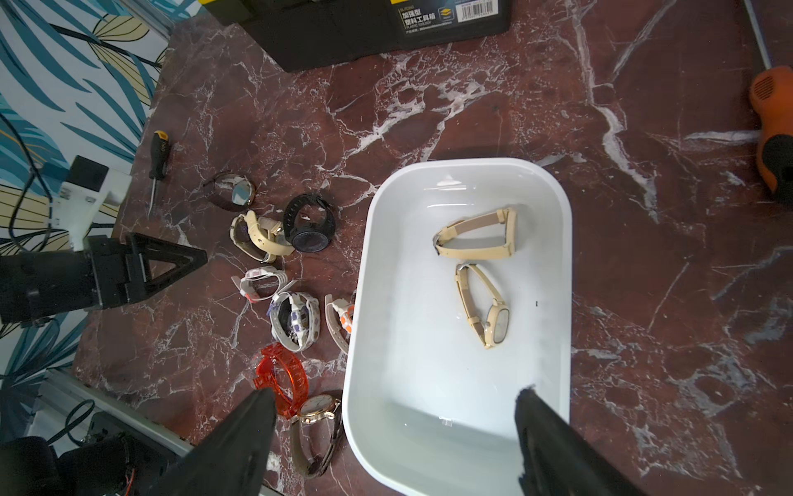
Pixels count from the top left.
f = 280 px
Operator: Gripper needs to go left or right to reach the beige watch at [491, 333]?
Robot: right
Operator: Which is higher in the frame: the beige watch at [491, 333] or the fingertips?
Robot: the beige watch at [491, 333]
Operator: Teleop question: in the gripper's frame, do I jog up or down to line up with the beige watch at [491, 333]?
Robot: down
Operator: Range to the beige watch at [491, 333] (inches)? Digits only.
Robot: 9.3
